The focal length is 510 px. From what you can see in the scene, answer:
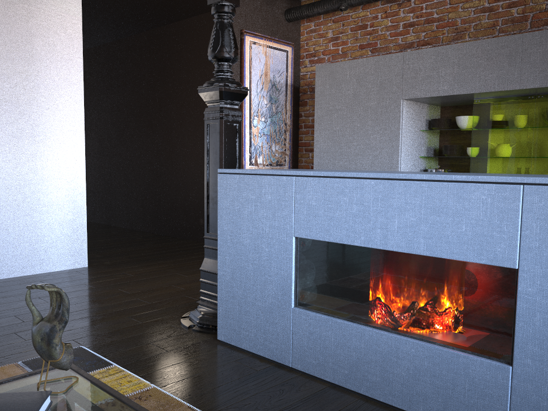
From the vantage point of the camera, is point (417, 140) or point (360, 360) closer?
point (360, 360)

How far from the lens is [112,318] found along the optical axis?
112 inches

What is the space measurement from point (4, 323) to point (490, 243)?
8.06ft

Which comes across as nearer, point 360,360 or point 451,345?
point 451,345

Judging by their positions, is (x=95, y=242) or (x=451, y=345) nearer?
(x=451, y=345)

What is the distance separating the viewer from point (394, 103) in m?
4.32

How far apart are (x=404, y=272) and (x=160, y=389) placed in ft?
3.32

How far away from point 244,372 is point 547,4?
12.6ft

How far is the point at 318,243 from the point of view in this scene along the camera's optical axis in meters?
2.03

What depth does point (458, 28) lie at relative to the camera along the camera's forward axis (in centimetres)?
463

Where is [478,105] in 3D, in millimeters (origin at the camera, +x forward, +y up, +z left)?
(4168, 815, -1666)

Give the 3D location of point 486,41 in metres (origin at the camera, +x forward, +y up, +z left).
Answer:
(3.77, 1.21, -1.57)

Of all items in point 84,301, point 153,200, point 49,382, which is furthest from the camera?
point 153,200

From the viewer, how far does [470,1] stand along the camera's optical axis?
4548mm

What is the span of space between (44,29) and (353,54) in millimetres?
3016

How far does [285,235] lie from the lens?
6.98 ft

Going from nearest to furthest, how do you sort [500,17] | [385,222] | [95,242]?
1. [385,222]
2. [500,17]
3. [95,242]

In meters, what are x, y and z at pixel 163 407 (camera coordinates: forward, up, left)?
(1.79, -0.71, 0.39)

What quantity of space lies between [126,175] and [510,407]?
5805 millimetres

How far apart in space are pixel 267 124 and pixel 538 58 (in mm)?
2772

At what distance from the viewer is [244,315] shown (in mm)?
2328

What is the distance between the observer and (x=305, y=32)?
5868mm

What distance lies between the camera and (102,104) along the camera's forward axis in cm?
694
